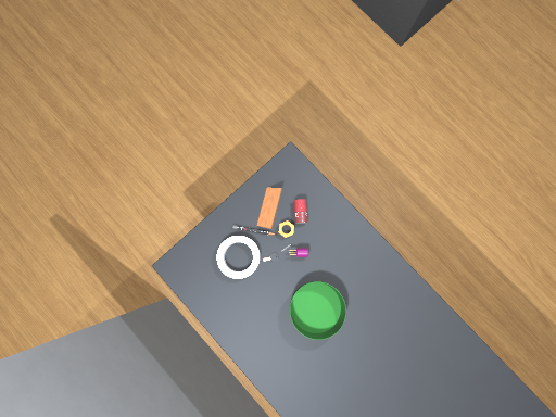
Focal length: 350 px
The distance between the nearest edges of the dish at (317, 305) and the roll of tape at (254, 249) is 0.114 m.
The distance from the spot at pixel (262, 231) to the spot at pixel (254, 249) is 0.051 m.
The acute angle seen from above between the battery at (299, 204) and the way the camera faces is 1°.
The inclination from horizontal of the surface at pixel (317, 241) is 0°.
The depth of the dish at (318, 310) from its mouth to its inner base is 0.051 m.
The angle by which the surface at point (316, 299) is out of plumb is 90°.
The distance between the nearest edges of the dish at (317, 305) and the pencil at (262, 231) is 0.146 m.
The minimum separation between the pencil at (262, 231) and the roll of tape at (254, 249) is 0.015 m.
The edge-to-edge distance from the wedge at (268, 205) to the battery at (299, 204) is 0.038 m.
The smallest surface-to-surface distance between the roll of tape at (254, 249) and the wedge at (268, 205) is 0.039 m.
